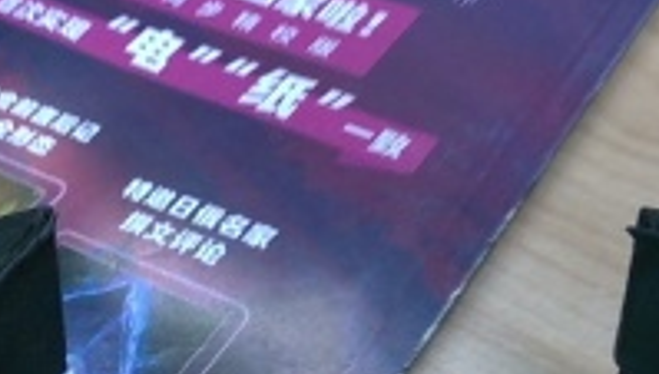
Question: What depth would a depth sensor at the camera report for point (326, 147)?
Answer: 0.140 m

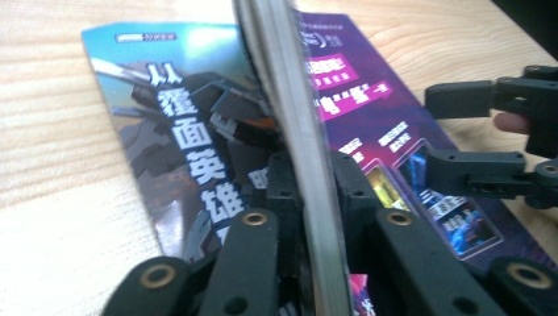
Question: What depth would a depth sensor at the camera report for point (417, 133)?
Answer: 0.178 m

